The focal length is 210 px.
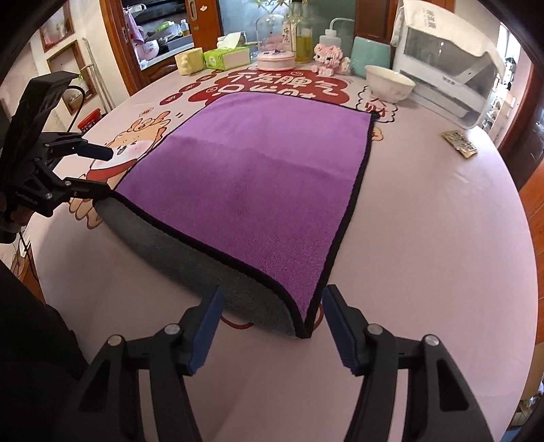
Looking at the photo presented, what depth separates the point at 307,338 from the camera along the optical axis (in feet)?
0.454

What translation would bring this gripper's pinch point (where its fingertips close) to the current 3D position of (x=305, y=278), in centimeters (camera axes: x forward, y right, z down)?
(2.8, 2.4, -0.2)

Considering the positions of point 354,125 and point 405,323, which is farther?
point 354,125

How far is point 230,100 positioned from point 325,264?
332 millimetres

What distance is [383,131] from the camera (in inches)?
10.31

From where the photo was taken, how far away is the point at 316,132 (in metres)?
0.251

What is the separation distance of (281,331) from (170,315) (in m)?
0.093

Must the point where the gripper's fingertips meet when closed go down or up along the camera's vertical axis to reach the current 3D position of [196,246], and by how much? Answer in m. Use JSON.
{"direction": "up", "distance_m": 0.026}

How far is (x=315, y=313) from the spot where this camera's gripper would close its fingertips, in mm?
41

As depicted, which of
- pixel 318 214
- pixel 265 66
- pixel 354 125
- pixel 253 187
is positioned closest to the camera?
pixel 318 214

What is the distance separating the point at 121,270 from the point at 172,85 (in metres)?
0.570

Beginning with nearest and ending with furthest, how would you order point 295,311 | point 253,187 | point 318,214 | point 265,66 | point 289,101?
point 295,311, point 318,214, point 253,187, point 289,101, point 265,66

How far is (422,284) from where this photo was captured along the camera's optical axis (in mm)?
149

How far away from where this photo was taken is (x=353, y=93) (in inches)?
13.33

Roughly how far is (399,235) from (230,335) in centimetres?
17.5

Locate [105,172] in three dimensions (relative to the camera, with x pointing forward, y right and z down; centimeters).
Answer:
(25.9, -28.8, -10.6)

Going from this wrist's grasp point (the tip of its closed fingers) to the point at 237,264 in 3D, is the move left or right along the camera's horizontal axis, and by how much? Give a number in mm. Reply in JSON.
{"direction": "left", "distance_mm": 27}

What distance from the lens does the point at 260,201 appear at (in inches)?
7.78

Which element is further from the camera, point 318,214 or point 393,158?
point 393,158

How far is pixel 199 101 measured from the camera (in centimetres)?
34.3

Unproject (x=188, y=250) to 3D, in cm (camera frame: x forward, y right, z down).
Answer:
(16.0, -6.9, 1.4)

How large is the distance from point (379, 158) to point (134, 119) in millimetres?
506

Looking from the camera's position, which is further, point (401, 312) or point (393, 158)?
point (393, 158)

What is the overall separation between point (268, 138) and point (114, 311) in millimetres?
269

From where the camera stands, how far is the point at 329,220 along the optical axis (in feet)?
0.599

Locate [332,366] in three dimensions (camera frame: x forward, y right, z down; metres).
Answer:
(0.126, 0.044, 0.097)

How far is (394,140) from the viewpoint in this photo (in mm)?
251
